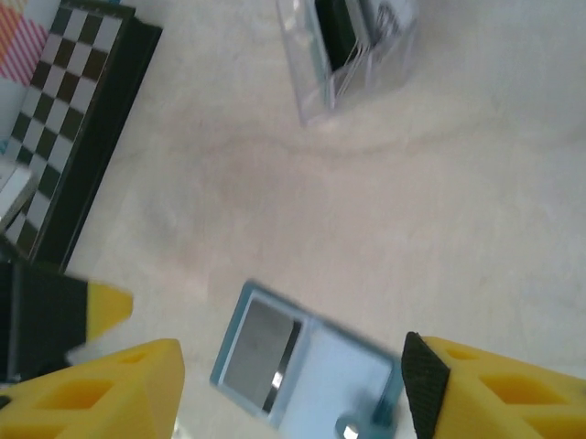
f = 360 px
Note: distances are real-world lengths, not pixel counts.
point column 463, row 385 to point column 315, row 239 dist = 9.9 inches
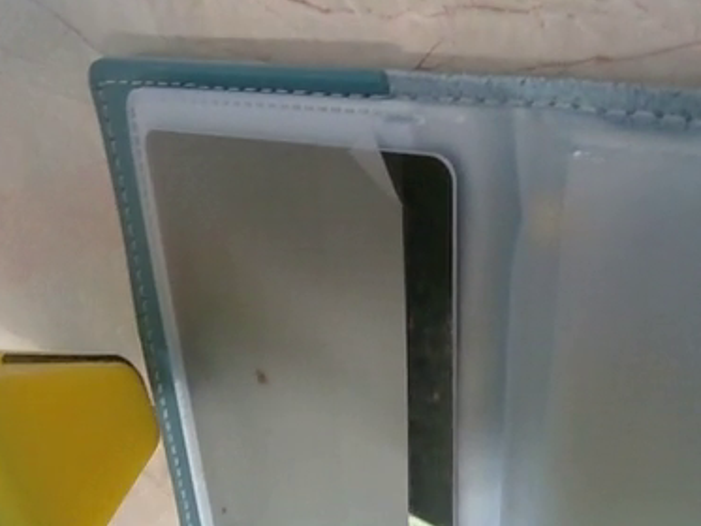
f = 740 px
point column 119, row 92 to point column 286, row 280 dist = 1.8 inches
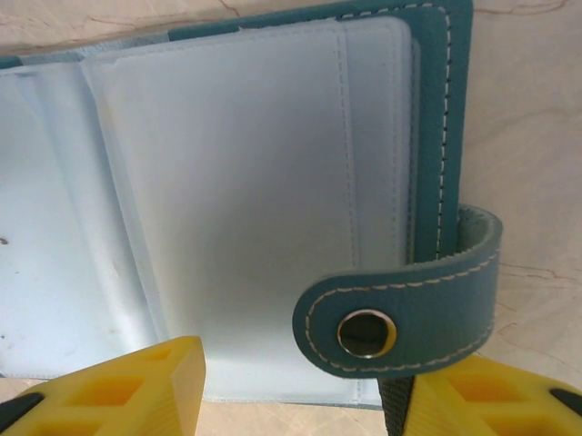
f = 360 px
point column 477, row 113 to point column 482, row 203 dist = 0.8 inches
